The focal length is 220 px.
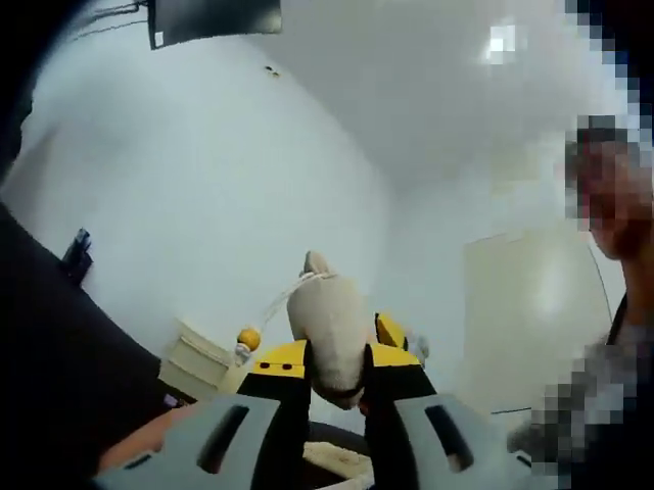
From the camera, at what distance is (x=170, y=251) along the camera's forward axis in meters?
0.54

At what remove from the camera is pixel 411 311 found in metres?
0.89

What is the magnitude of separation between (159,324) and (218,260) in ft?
0.97

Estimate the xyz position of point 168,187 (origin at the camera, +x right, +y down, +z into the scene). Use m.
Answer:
(-0.560, -0.200, 0.570)

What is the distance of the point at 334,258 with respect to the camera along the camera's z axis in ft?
3.43

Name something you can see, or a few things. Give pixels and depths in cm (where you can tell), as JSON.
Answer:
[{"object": "dark table", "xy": [61, 357]}, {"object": "small beige drawstring pouch", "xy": [327, 332]}, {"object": "white wall", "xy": [204, 204], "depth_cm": 66.5}, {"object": "dark screen", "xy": [215, 18]}, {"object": "small orange ball", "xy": [248, 338]}]

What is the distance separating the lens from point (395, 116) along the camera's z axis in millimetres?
1327

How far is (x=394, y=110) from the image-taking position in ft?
4.24

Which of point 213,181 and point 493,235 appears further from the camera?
point 493,235

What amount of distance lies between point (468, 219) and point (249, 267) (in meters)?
1.06

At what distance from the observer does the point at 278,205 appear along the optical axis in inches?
35.43

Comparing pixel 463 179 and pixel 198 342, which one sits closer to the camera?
pixel 198 342

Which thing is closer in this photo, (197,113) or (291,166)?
(197,113)

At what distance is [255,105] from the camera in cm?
94.3

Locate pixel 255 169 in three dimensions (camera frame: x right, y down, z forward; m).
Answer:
(-0.325, -0.327, 0.860)

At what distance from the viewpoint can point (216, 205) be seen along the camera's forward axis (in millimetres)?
695

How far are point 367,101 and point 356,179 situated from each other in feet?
1.99

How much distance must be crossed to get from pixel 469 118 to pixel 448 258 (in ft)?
3.63
